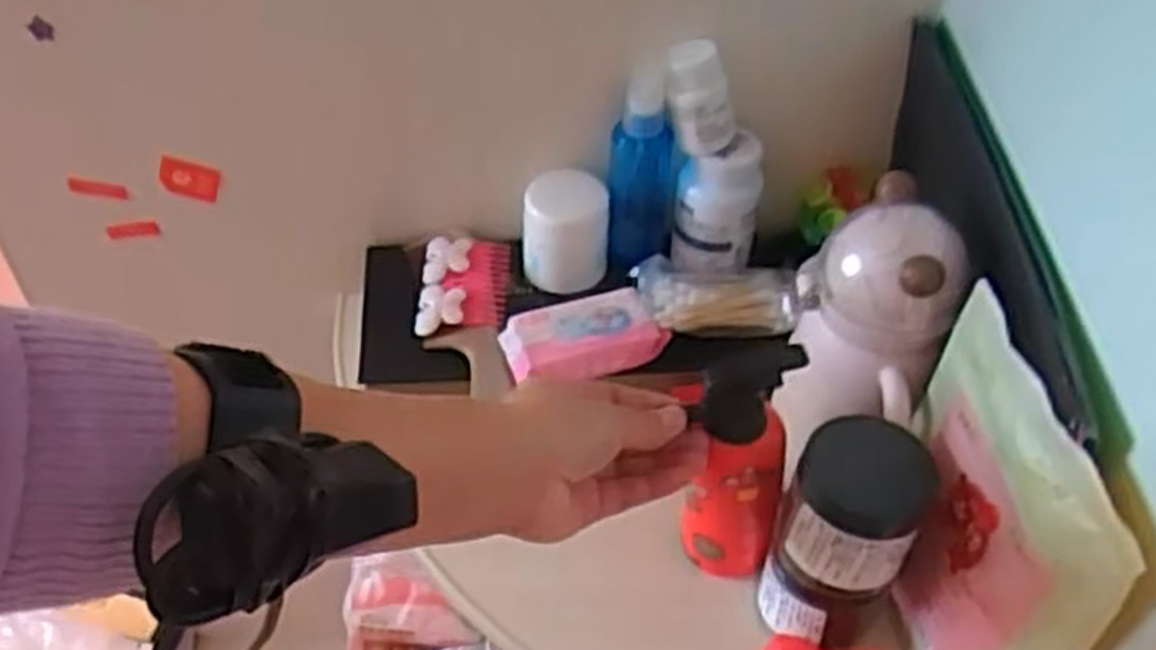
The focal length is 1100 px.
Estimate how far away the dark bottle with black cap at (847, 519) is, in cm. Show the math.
Edge pixels: (889, 420), (806, 640)
Real size ≈ 11.7 cm
Apparent size = sqrt((889 - 806)^2 + (640 - 420)^2) = 235 px
Distance = focal length * real size / apparent size = 1100 * 11.7 / 235 = 54.8 cm
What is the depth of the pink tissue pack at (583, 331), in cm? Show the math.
Edge pixels: (509, 367), (666, 328)
Real size ≈ 9.6 cm
Apparent size = sqrt((666 - 509)^2 + (367 - 328)^2) = 162 px
Distance = focal length * real size / apparent size = 1100 * 9.6 / 162 = 65.2 cm
